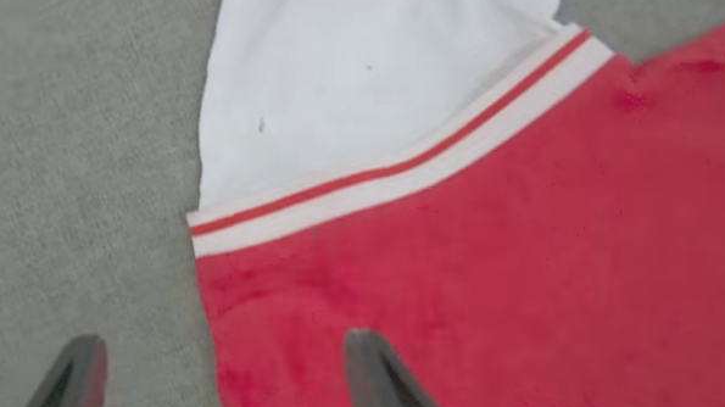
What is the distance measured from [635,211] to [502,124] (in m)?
0.064

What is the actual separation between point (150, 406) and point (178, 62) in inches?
6.15

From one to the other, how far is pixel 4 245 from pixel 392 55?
190mm

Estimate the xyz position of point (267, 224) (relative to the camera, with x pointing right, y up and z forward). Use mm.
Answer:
(-40, -9, 246)

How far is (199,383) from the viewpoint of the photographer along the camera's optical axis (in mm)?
234

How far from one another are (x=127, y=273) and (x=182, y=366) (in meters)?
0.048

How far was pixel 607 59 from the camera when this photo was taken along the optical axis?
0.949ft

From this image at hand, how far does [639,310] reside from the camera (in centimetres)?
25.9

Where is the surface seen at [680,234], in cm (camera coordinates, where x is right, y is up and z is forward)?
(12.5, -1.3, 26.9)

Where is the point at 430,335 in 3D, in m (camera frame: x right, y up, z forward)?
(0.026, -0.053, 0.245)

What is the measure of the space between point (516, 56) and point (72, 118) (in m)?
0.200

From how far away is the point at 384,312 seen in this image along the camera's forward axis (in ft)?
0.803

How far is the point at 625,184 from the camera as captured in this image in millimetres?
274

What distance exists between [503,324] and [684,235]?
82 mm

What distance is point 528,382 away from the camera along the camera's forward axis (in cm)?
24.5

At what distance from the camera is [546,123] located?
0.912 feet

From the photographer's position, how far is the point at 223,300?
0.775 feet

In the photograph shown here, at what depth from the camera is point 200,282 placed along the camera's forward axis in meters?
0.237
